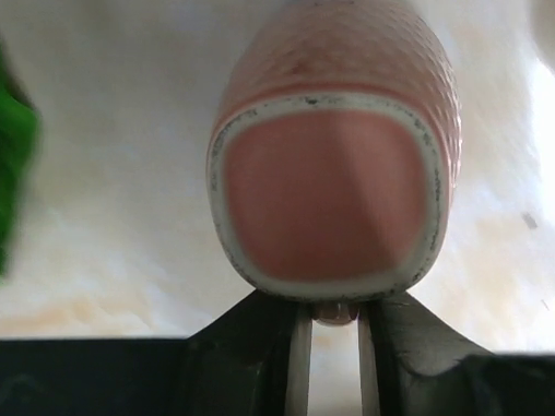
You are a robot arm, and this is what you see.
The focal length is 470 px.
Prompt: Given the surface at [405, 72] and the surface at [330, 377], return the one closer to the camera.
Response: surface at [405, 72]

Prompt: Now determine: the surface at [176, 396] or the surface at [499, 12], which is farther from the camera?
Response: surface at [499, 12]

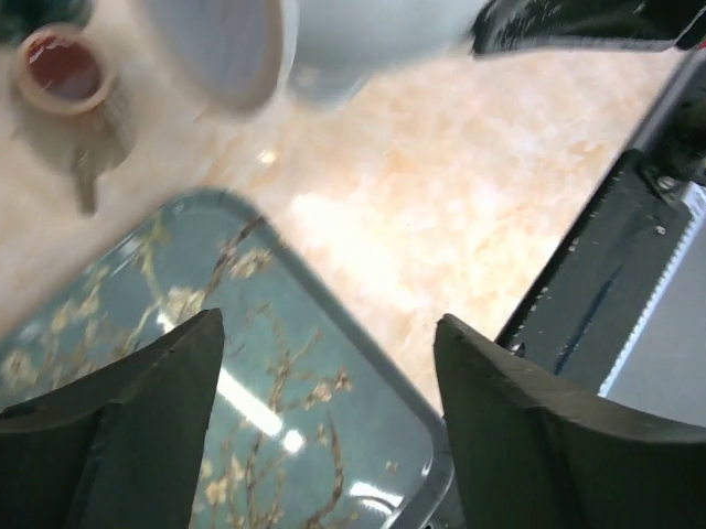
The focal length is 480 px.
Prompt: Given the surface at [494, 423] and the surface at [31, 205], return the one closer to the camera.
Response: surface at [494, 423]

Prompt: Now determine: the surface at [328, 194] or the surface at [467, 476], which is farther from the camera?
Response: surface at [328, 194]

